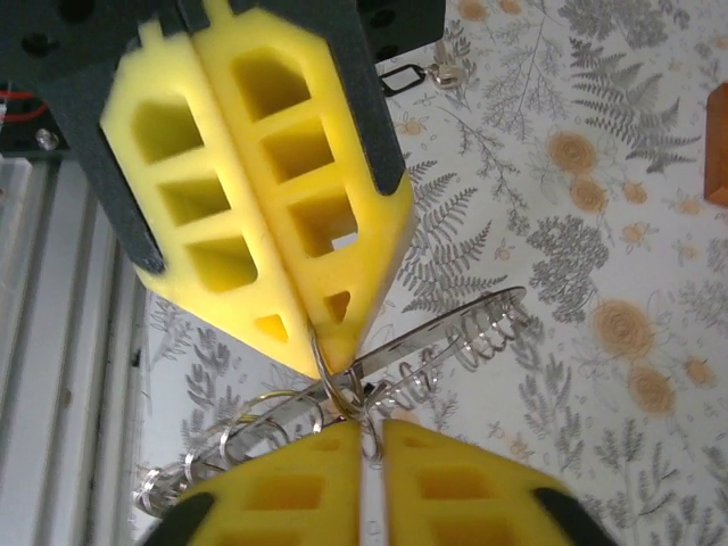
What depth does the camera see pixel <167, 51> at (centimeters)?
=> 7.0
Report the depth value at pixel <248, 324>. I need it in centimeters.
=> 8.1
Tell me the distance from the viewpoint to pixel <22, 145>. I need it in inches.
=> 12.2
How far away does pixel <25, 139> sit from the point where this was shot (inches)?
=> 12.2
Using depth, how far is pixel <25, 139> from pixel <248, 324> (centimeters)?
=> 33.5
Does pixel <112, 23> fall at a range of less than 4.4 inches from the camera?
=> yes
